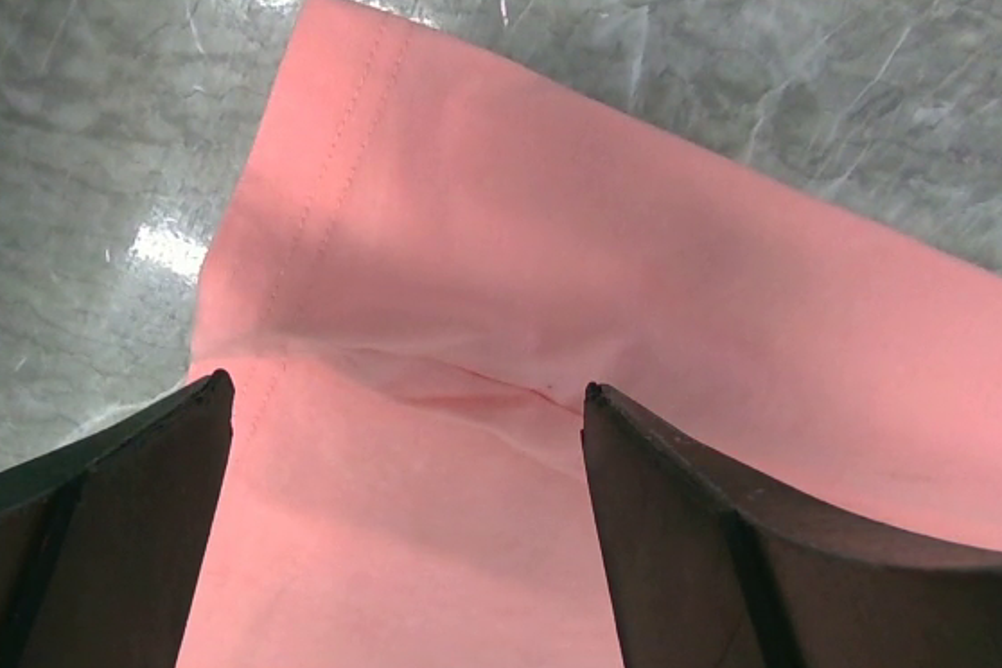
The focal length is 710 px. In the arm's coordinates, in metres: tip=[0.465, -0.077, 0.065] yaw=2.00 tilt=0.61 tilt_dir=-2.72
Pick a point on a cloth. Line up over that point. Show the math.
Cloth: pixel (455, 243)
Where the gripper would land: (413, 329)
Error right in the image ≈ 0.010 m
Error up in the image ≈ 0.025 m
Image right, in the arm's axes = (cos(yaw), sin(yaw)) = (cos(2.00), sin(2.00)) = (-0.416, 0.909)
Image up, in the arm's axes = (-sin(yaw), cos(yaw)) = (-0.909, -0.416)
Move = error right × image right + error up × image up = 0.010 × (-0.416, 0.909) + 0.025 × (-0.909, -0.416) = (-0.027, -0.001) m
Target = tip + move = (0.465, -0.077) + (-0.027, -0.001) = (0.438, -0.078) m
Length of the move = √((-0.027)² + (-0.001)²) = 0.027 m
Lined up to begin with (within 0.02 m)? 0.027 ≥ 0.02, so no
